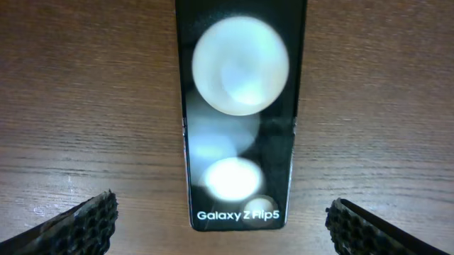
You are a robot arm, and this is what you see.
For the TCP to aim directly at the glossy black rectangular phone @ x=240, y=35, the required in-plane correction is 0.8 cm right and 6.2 cm up.
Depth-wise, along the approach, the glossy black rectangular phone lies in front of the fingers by 7.0 cm.
